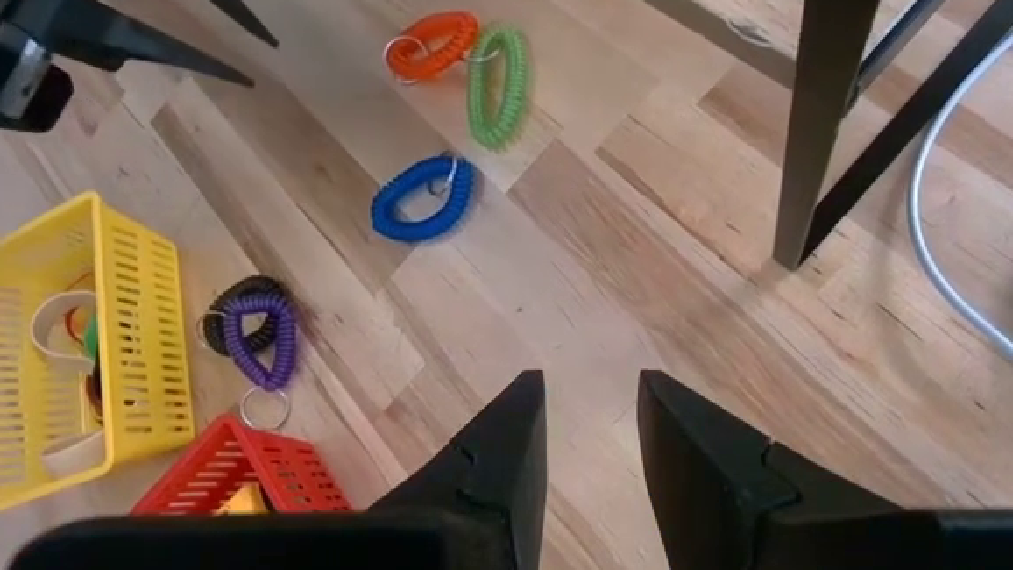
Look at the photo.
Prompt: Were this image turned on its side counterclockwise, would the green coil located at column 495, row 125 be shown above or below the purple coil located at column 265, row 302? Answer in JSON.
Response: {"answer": "above"}

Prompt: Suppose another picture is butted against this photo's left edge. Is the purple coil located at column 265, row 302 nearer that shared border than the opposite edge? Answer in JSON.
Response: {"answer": "yes"}

